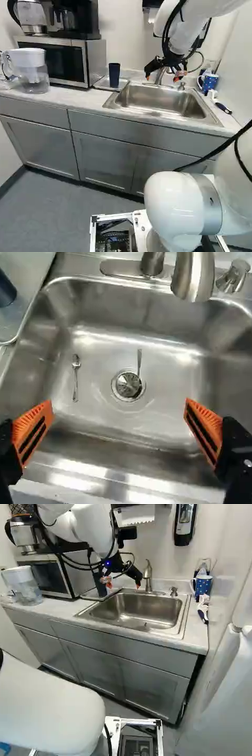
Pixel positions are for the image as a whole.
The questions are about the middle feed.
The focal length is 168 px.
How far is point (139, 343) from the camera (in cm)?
57.5
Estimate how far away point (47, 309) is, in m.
0.440
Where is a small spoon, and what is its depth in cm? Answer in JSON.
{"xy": [76, 378], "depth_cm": 54.7}
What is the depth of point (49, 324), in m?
0.462
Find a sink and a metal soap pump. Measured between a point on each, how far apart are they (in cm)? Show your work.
Sink: at (208, 369), depth ≈ 52.5 cm
Metal soap pump: at (234, 276), depth ≈ 37.4 cm
Gap in the image plane ≈ 21.8 cm
Depth gap = 52.5 - 37.4 = 15.1 cm
Distance = sqrt(gap in the image plane^2 + depth gap^2) = sqrt(21.8^2 + 15.1^2) = 26.5 cm
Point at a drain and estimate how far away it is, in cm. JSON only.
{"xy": [129, 386], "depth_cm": 54.2}
